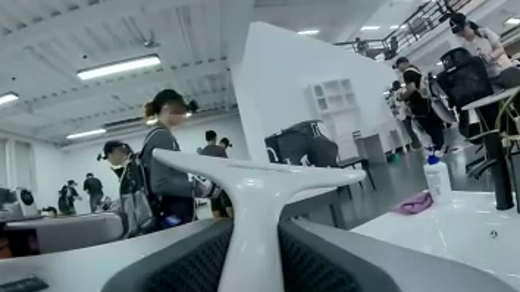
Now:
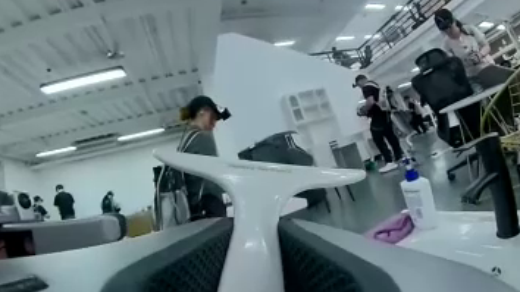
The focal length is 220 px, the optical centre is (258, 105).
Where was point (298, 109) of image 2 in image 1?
[323, 98]
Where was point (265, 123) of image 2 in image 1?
[290, 112]
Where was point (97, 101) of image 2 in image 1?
[129, 87]
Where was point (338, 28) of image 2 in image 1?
[364, 18]
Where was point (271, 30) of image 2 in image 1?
[295, 18]
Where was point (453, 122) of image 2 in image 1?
[473, 119]
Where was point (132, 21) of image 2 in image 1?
[168, 11]
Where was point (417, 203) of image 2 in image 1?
[437, 182]
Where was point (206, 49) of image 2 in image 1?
[236, 38]
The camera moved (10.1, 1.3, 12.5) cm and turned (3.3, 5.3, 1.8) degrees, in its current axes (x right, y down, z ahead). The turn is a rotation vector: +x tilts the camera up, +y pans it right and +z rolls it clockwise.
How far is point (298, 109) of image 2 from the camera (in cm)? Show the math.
In image 1: (323, 98)
Lens distortion: small
Without the rotation = (323, 98) rotated by (-3.3, -5.3, -1.8) degrees = (301, 109)
Shift in x = 301 - 298 = 3 px, too small to triangulate
Depth: about 405.0 cm
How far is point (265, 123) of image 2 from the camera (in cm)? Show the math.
In image 1: (290, 112)
Lens distortion: small
Without the rotation = (290, 112) rotated by (-3.3, -5.3, -1.8) degrees = (270, 124)
Shift in x = 270 - 265 = 5 px, too small to triangulate
Depth: about 371.1 cm
